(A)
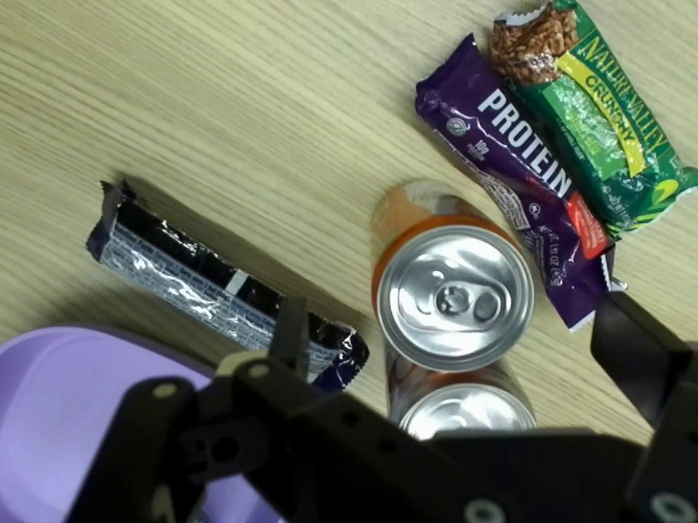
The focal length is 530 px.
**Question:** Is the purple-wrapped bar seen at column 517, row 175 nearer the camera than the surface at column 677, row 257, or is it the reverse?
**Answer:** purple-wrapped bar seen at column 517, row 175

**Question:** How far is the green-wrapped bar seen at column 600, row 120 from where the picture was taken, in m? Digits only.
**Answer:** 0.238

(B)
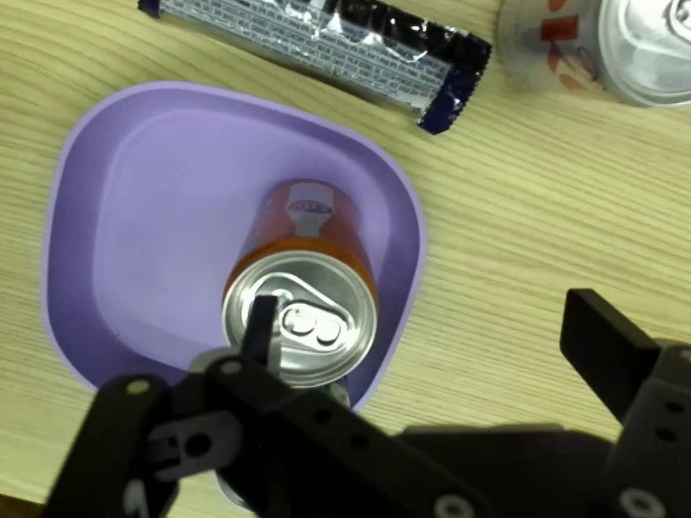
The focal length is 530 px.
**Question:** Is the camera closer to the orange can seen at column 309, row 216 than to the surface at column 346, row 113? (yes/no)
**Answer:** Yes.

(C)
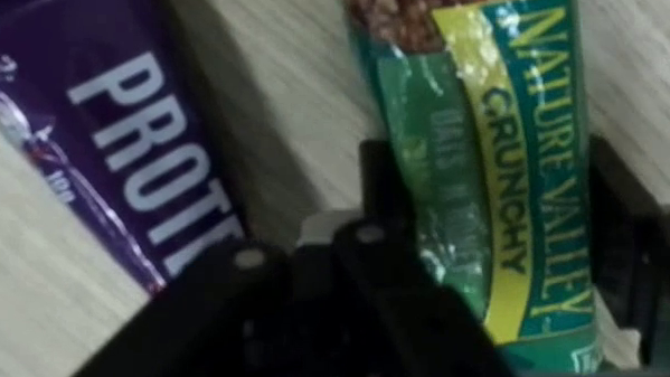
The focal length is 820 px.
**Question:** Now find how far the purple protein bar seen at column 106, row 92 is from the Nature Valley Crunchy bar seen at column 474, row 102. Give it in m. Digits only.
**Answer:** 0.065

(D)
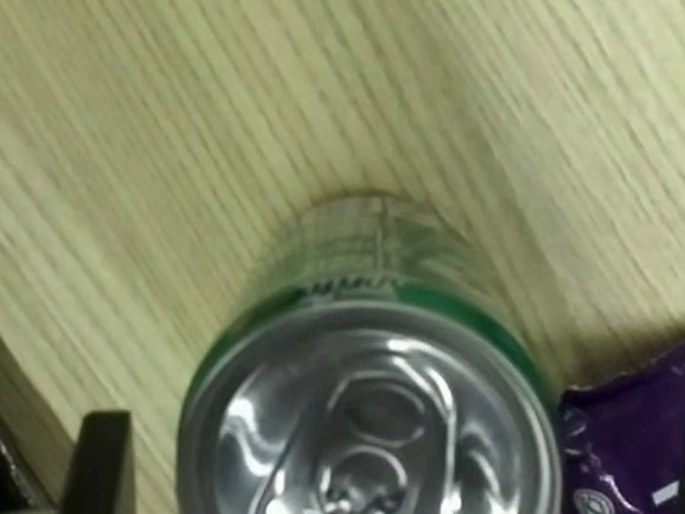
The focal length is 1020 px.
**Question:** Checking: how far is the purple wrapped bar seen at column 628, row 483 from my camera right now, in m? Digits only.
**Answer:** 0.224

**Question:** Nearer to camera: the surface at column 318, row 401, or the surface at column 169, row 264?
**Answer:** surface at column 318, row 401

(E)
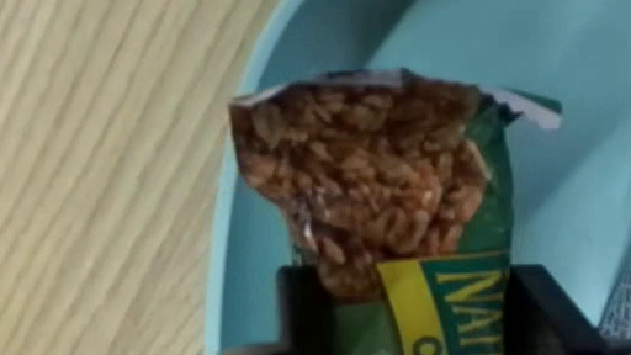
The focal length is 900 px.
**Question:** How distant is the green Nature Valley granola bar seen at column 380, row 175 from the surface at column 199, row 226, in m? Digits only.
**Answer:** 0.088

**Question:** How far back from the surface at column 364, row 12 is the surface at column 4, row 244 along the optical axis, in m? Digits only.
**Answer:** 0.032

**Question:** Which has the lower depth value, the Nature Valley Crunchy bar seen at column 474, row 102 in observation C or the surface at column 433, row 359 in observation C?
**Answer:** surface at column 433, row 359 in observation C

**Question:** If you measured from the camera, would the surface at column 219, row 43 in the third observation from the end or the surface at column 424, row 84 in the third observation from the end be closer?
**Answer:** surface at column 424, row 84 in the third observation from the end

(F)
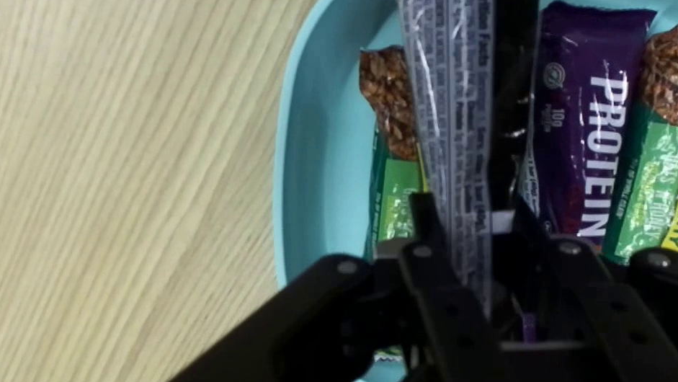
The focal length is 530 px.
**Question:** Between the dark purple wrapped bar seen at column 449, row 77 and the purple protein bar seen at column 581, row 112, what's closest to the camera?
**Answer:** dark purple wrapped bar

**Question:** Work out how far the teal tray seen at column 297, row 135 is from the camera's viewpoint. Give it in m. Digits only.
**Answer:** 0.202

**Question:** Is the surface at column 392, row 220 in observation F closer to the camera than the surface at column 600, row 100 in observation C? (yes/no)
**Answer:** No.

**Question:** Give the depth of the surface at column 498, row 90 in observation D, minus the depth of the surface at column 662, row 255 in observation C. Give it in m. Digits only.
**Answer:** 0.112

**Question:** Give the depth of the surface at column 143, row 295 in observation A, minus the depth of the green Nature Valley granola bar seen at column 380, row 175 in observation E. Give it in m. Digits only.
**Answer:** 0.143

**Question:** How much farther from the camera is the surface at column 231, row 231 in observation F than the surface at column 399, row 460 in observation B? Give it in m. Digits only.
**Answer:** 0.161

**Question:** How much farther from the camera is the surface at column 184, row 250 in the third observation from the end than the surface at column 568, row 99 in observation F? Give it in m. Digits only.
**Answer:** 0.064

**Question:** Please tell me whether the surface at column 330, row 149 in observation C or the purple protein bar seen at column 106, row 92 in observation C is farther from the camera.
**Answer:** surface at column 330, row 149 in observation C

